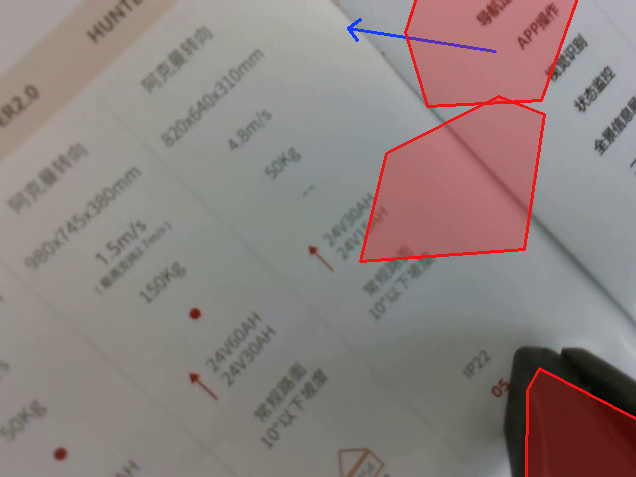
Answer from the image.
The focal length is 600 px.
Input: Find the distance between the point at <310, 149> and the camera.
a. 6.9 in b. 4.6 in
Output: b
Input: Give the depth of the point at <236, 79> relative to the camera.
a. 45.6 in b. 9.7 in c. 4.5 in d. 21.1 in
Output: c
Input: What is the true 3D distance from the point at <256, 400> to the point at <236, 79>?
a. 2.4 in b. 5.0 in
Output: a
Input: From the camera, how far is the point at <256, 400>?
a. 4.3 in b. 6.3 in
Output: a
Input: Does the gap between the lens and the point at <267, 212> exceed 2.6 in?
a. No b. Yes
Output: b
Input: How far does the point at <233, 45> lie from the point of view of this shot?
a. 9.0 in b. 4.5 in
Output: b
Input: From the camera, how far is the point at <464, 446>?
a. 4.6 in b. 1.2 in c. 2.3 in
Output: a
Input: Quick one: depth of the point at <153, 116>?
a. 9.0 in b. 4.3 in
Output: b
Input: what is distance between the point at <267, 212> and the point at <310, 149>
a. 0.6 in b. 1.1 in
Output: a
